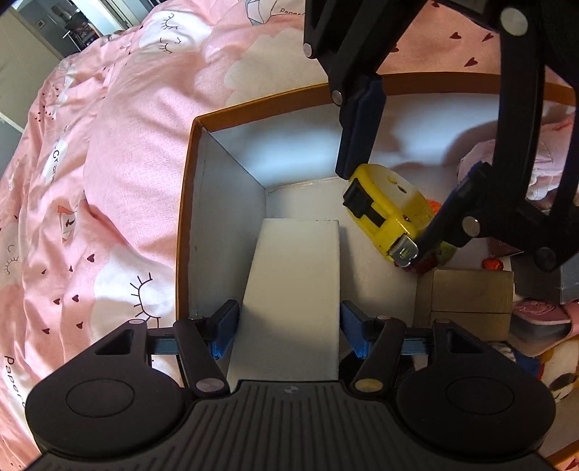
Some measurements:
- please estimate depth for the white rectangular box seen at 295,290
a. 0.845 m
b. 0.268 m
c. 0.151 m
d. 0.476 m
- c
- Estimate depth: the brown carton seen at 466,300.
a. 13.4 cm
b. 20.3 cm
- a
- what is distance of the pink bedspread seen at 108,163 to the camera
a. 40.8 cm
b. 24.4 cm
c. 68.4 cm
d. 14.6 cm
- b
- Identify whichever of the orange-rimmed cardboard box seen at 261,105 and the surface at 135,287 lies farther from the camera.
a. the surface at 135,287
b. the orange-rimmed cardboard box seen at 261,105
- a
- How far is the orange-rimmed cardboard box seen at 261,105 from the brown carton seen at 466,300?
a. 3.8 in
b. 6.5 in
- b
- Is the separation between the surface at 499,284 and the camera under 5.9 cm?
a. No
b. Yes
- a
